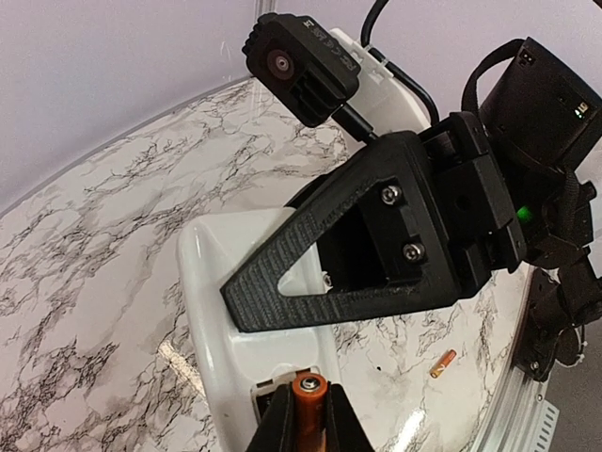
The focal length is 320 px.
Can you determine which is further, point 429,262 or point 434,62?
point 434,62

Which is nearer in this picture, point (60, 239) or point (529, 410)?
point (529, 410)

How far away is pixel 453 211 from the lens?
0.353 feet

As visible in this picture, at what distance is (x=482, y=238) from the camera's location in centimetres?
10.7

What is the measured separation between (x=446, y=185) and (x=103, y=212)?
445 mm

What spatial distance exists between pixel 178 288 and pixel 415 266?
0.31m

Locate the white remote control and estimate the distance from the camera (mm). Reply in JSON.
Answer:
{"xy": [209, 313], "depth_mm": 90}

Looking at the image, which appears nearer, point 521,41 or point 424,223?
point 424,223

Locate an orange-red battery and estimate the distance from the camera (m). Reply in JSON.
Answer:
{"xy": [309, 400], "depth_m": 0.081}

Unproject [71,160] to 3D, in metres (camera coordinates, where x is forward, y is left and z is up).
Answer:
(0.451, 0.419, 0.128)

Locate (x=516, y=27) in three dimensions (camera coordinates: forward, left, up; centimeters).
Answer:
(35.2, -33.1, 32.2)

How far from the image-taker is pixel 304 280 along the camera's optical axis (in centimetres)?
10.1

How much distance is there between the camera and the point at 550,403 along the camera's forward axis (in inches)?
12.11

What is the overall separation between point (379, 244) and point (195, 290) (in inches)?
2.56

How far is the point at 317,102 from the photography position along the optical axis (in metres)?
0.13

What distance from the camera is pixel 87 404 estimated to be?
9.58 inches

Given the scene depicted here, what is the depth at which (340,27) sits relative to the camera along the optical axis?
1.803 ft

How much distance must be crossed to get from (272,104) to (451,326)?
0.52 metres

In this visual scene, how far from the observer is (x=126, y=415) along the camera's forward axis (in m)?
0.25
